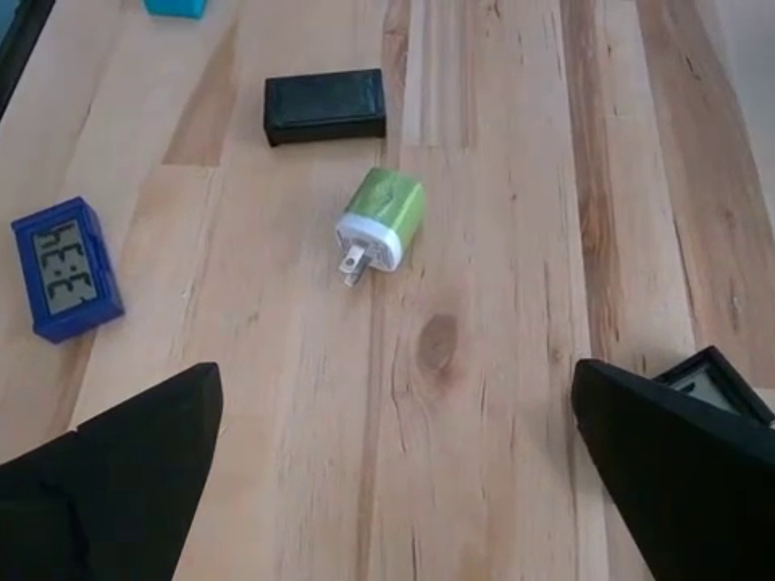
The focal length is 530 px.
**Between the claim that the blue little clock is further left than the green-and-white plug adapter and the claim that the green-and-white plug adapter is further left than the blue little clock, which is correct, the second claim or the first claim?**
the first claim

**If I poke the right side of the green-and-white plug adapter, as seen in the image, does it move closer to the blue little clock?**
yes

